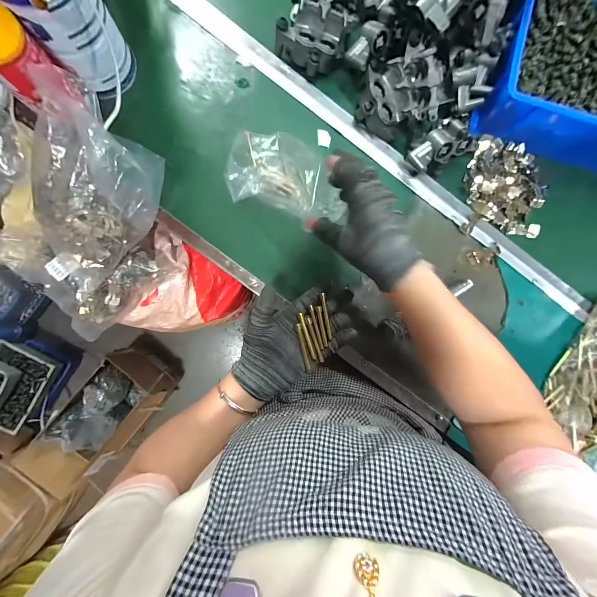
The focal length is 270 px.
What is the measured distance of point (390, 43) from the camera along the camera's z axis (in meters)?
0.396

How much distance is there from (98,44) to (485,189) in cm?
59.1

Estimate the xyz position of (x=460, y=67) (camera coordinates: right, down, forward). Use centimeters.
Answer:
(24.4, -34.7, 40.2)

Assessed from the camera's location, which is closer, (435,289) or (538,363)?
(435,289)

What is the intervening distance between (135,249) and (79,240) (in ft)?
0.242

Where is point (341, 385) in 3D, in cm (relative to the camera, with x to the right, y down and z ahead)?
(6.8, 13.8, 42.5)

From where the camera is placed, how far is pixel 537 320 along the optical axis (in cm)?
44.4

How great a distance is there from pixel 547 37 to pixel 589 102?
120mm

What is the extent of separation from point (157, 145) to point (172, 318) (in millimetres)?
292

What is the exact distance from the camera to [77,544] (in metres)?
0.204

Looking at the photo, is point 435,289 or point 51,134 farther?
point 51,134

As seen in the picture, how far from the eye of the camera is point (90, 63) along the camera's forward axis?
1.140 feet

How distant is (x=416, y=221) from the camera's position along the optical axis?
44.3 centimetres

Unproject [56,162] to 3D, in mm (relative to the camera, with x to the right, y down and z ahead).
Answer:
(-317, -178, 350)

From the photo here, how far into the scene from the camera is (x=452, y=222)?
0.435 metres

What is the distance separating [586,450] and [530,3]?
67.7cm

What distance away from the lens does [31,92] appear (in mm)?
323

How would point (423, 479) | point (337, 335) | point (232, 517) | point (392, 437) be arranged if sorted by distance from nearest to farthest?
point (232, 517) → point (423, 479) → point (392, 437) → point (337, 335)

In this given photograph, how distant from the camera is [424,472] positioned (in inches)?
8.18

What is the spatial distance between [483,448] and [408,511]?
147 millimetres

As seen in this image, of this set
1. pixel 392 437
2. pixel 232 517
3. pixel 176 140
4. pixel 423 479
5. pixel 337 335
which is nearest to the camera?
pixel 232 517

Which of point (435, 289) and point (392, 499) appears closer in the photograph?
point (392, 499)

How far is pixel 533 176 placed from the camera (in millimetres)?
448
